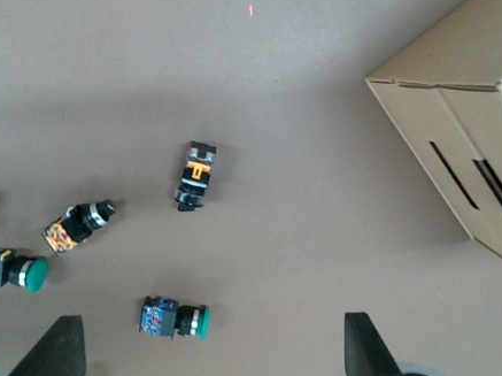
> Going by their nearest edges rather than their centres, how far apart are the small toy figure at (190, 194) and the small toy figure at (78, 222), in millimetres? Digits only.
71
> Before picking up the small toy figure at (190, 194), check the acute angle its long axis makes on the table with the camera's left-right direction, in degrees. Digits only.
75
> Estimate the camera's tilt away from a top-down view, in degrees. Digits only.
15
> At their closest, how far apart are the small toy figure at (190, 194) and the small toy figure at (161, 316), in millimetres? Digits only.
111
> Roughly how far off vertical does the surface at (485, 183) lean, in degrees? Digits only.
0
